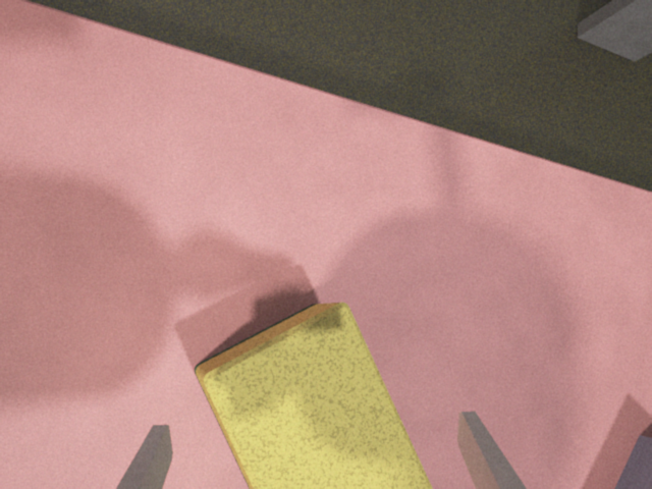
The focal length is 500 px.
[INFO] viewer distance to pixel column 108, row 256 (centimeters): 20
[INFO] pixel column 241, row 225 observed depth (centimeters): 23
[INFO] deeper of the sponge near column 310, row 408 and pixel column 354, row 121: pixel column 354, row 121
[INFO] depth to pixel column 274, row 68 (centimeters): 98
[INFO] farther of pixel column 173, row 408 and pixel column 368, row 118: pixel column 368, row 118
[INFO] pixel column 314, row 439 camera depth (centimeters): 19
